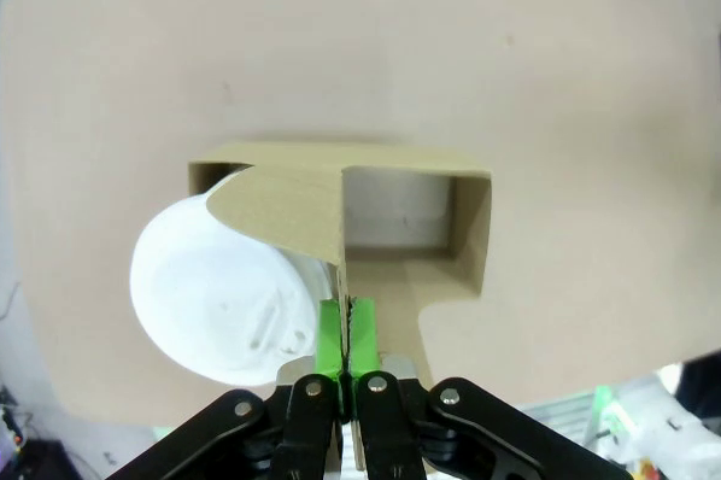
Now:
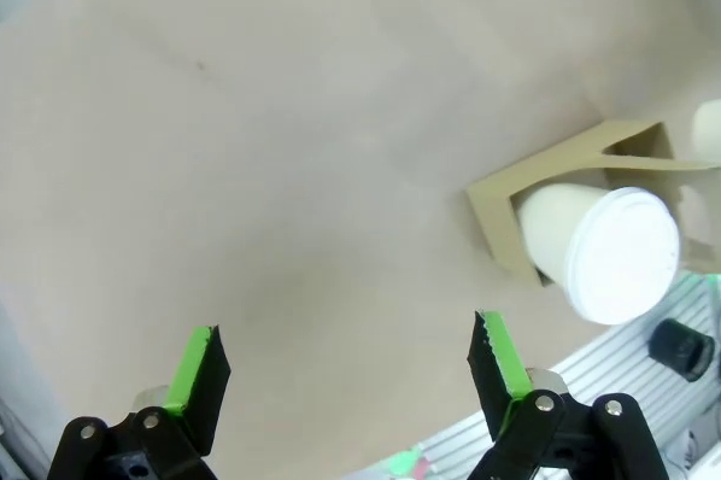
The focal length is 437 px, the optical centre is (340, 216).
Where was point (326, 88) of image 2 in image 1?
[314, 143]
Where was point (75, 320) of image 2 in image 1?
[57, 232]
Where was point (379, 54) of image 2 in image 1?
[367, 133]
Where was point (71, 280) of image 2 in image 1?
[66, 201]
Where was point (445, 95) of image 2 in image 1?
[406, 186]
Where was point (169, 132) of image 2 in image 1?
[182, 125]
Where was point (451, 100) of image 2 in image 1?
[409, 192]
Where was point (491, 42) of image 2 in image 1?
[465, 158]
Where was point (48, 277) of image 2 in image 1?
[48, 192]
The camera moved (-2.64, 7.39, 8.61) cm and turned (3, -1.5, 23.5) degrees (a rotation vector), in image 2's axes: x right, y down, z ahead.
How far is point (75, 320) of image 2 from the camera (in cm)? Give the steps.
Same point in image 1: (57, 232)
Lens distortion: too large to triangulate
Depth ≈ 38.1 cm
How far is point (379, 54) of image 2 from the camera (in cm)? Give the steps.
Same point in image 1: (367, 133)
Lens distortion: too large to triangulate
Depth ≈ 37.2 cm
